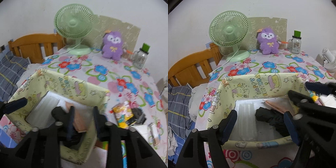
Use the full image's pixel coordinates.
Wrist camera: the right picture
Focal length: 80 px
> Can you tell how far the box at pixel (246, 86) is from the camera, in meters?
roughly 0.205 m
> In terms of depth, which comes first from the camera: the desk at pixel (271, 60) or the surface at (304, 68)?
the surface at (304, 68)
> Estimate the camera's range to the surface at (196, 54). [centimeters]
roughly 52.8 cm
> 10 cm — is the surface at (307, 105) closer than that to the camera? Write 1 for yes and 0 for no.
1
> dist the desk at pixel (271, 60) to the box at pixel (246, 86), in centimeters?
roughly 30.4 cm
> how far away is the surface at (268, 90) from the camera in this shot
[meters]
roughly 0.209 m
